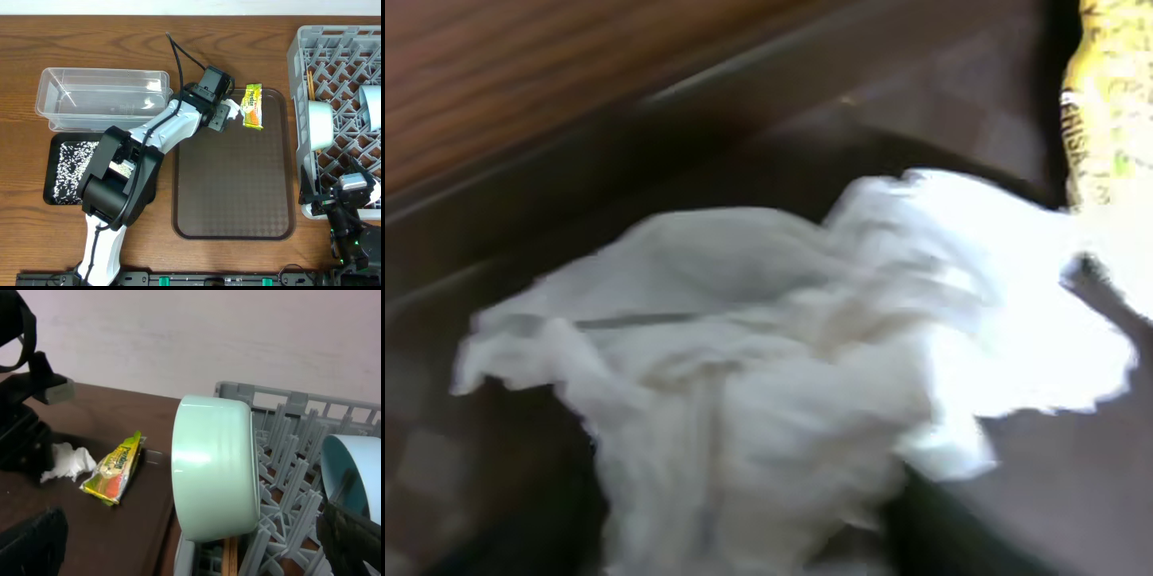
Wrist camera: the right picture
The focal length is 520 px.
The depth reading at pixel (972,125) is ten centimetres.
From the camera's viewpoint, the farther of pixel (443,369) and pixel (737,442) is pixel (443,369).
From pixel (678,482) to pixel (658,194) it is five centimetres.
